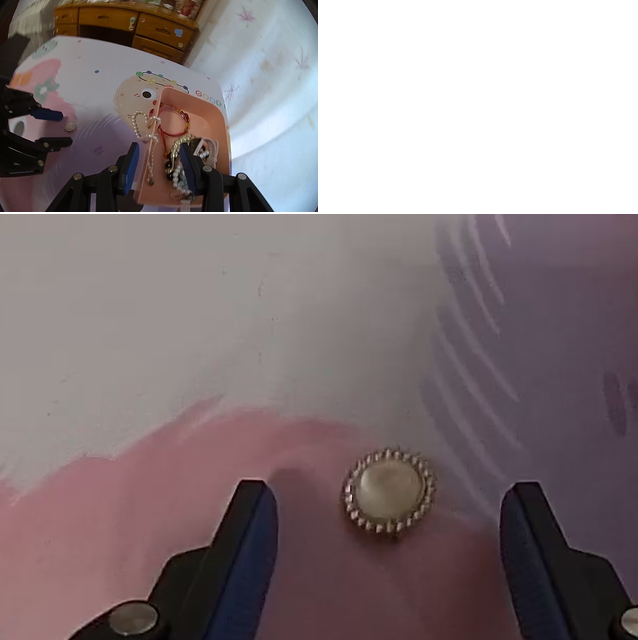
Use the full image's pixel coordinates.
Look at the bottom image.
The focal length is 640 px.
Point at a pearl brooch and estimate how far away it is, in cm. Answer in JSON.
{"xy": [389, 494], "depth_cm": 13.1}
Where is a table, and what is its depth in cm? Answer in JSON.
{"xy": [94, 301], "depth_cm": 15.0}
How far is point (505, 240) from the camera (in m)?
0.168
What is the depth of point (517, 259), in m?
0.165
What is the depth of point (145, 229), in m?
0.162
